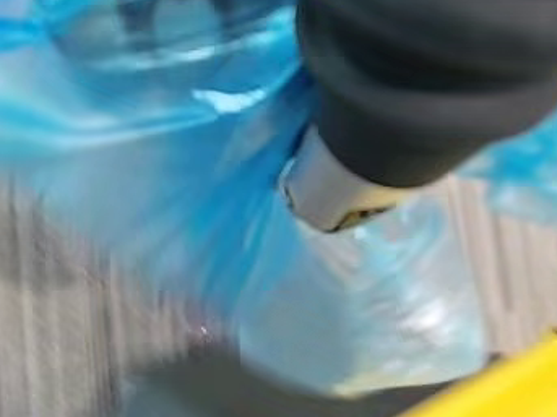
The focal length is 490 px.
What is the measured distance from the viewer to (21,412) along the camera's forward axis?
0.520 meters

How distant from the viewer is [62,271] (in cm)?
54.8

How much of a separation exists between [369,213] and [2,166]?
8.6cm

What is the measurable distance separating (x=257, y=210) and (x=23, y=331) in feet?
1.653

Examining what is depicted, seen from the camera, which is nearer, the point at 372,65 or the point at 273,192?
the point at 372,65

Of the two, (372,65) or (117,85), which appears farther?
(117,85)

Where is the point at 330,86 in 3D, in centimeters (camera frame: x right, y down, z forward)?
(0.7, -1.7, 6.7)

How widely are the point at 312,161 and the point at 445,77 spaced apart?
0.042m

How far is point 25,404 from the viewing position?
0.522 metres

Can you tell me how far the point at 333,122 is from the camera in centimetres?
7.5

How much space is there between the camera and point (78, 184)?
0.107m

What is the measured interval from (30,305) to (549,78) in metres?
0.568

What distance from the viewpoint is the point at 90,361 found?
56.0cm

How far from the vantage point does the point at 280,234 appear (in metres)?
0.122

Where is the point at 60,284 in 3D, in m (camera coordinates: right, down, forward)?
(-0.244, 0.085, 0.546)

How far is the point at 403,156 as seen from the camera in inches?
2.99

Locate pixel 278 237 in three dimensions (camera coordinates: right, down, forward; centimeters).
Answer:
(0.0, 0.7, 12.3)

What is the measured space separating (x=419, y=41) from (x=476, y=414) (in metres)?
0.321

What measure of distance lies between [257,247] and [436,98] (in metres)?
0.071

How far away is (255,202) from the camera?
116mm
